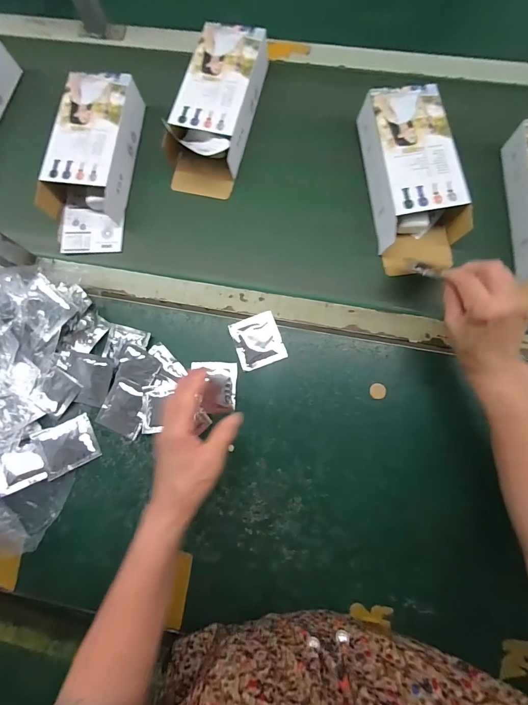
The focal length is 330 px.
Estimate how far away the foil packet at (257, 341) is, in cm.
46.7
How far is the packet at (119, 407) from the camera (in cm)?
45.7
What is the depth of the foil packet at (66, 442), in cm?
44.7
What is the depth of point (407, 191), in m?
0.445
